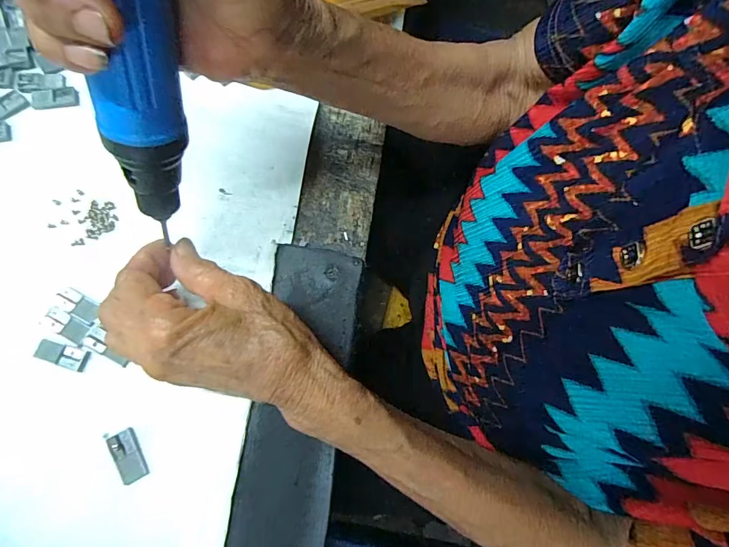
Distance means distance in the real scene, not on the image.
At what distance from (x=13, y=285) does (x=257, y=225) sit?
5.91 inches

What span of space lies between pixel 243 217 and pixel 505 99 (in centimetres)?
19.3

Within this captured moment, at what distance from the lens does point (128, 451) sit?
0.229 metres

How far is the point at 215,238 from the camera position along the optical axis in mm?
274

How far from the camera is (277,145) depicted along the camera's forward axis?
293mm

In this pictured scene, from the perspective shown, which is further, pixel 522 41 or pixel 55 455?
pixel 522 41

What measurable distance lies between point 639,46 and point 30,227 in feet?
1.171

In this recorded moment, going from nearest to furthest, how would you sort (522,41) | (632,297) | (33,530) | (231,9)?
(231,9)
(632,297)
(33,530)
(522,41)

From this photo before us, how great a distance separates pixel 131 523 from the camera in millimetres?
220

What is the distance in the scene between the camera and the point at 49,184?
272 millimetres

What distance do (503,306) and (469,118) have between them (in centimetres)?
12.5

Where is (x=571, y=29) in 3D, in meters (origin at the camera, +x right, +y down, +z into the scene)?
(0.111, -0.131, 0.221)

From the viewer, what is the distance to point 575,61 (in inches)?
8.92

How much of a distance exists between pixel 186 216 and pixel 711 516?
0.307 metres

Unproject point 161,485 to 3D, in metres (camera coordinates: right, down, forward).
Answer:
(-0.111, 0.117, 0.226)

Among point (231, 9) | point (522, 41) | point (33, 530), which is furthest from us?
point (522, 41)

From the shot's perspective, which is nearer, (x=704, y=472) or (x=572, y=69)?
(x=704, y=472)

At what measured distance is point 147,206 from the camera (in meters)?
0.195

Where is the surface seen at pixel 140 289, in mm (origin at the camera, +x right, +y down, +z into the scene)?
(-105, 8, 192)

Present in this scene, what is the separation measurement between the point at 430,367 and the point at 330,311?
0.119 m

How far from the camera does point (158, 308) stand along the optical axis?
7.27 inches

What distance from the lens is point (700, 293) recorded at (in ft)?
0.494

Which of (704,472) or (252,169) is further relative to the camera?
(252,169)
